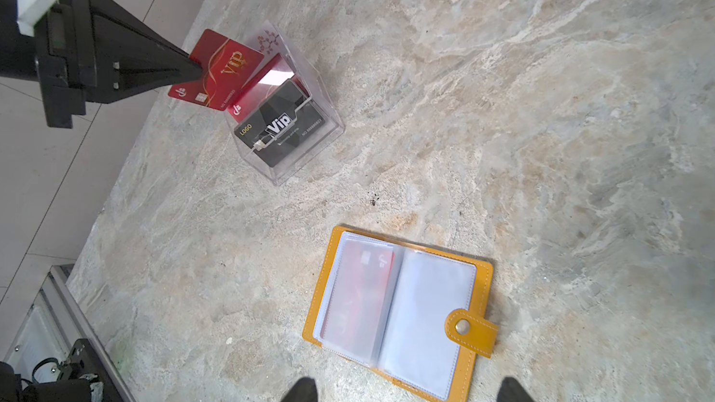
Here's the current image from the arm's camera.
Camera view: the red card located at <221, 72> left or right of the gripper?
left
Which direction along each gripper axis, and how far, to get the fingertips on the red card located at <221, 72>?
left 16.6 centimeters, then up 5.9 centimeters, then forward 27.3 centimeters
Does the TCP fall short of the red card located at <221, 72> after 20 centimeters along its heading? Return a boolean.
true
